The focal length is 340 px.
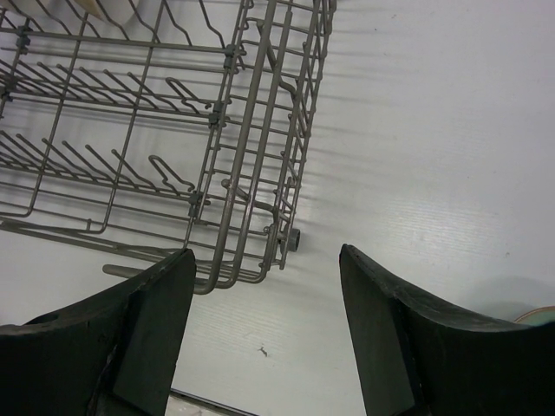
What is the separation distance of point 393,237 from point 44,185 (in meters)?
0.46

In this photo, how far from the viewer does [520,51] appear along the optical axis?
387mm

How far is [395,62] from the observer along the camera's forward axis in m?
0.41

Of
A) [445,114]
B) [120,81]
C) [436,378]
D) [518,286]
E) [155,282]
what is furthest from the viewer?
[120,81]

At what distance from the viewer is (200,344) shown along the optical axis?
0.41m

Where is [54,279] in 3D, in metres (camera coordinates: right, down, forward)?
(-0.301, 0.092, 0.453)

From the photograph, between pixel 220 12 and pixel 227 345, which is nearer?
pixel 227 345

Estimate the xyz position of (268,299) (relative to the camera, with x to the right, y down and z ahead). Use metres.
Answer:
(-0.013, 0.105, 0.403)

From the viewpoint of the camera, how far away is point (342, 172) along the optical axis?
0.41m

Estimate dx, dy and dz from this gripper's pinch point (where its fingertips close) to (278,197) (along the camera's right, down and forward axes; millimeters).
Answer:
(5, -29, 111)

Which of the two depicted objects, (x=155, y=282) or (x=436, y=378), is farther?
(x=155, y=282)

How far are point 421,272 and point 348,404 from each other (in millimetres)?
167

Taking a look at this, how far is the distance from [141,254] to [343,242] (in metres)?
0.25

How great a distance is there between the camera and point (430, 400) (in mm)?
68

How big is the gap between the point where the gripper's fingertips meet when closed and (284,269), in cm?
26.0

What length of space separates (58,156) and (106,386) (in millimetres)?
480

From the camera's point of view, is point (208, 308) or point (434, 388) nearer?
point (434, 388)

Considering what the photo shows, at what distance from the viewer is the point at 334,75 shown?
16.59 inches

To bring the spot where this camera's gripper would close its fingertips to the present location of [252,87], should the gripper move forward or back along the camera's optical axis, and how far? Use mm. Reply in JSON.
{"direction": "forward", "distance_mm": 30}

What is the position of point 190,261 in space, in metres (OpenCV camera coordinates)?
(-0.036, 0.021, 0.139)

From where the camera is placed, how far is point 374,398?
9.9 centimetres

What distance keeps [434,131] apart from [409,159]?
4.3 cm

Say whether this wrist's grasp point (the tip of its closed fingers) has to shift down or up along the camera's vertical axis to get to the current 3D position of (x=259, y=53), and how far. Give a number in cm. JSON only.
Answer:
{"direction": "up", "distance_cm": 10.3}

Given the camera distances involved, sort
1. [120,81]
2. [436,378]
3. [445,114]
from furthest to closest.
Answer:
[120,81] → [445,114] → [436,378]

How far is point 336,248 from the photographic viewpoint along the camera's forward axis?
1.302 ft

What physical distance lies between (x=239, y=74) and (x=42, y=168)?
288 mm

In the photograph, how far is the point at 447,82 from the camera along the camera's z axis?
39.7 centimetres
